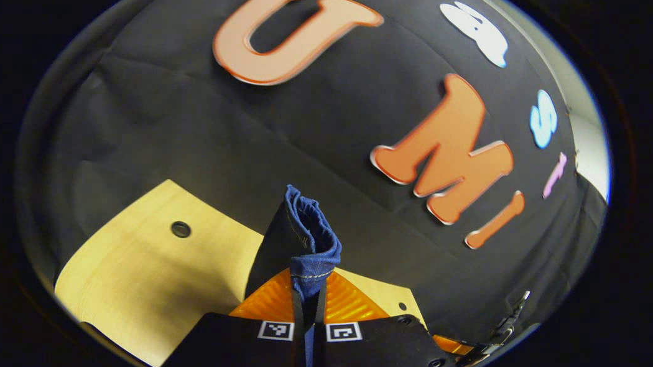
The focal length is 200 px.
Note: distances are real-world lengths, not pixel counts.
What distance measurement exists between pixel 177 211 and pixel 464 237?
93.2 cm

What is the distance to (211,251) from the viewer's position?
429 millimetres

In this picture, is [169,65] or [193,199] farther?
[193,199]

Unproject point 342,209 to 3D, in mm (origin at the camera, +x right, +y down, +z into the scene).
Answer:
(42, 77, 508)

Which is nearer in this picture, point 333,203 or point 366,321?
point 366,321

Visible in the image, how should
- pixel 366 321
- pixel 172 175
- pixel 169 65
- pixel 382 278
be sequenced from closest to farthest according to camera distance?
pixel 366 321 → pixel 169 65 → pixel 172 175 → pixel 382 278

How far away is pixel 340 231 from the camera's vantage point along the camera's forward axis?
0.553 metres

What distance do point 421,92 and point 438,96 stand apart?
4.1 cm

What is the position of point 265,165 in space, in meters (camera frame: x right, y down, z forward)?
(-0.143, -0.049, 0.452)

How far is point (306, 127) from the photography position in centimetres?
39.5

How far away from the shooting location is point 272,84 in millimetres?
341

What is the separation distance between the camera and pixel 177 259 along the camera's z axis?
0.333 m

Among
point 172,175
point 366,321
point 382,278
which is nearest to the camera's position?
point 366,321

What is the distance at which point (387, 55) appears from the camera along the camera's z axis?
29.8 cm

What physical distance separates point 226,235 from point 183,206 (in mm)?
166

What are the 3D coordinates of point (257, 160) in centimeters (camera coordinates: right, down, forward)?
(-16.2, -6.3, 44.7)

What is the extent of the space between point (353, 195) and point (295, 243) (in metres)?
0.344

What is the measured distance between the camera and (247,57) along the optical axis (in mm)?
313

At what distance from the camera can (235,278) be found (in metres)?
0.407

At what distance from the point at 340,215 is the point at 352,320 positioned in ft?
1.458

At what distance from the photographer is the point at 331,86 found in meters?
0.344

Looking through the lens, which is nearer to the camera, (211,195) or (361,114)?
(361,114)

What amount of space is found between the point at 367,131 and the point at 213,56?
0.405m
